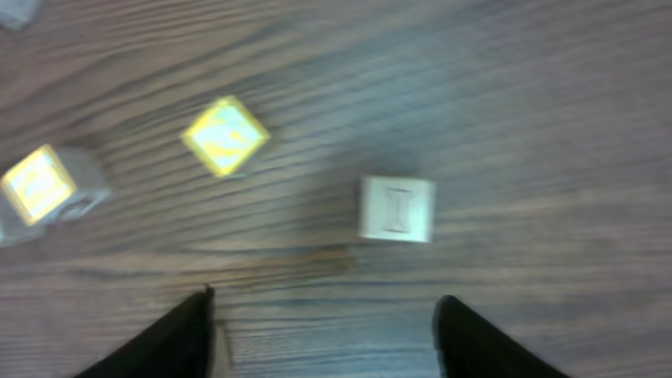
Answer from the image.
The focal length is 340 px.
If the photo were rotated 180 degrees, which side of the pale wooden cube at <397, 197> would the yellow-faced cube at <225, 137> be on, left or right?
Right.

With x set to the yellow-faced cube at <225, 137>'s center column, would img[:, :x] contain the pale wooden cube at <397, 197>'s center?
No.

